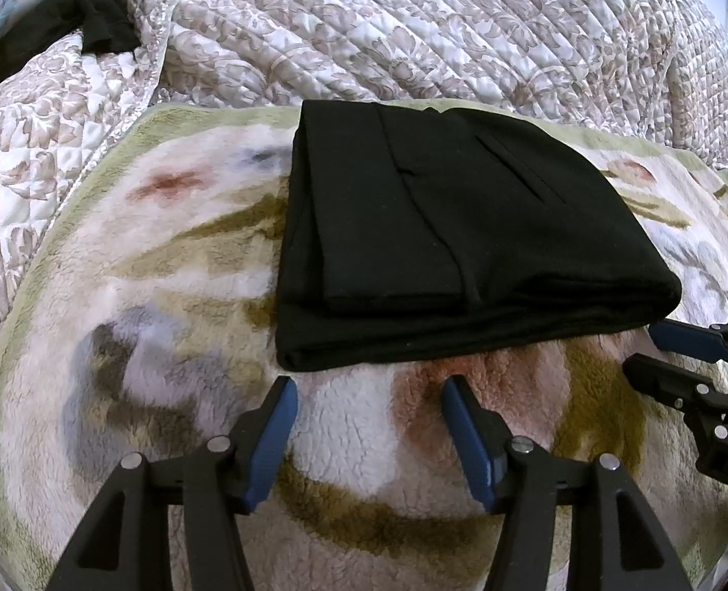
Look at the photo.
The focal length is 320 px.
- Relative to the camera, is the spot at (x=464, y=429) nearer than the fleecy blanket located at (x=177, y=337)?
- yes
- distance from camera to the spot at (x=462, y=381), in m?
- approximately 0.105m
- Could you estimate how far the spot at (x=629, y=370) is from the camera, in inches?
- approximately 4.2in
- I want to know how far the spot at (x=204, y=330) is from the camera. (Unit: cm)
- approximately 12.6cm
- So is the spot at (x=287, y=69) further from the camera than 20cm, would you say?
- yes
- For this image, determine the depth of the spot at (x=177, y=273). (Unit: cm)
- approximately 14.3cm
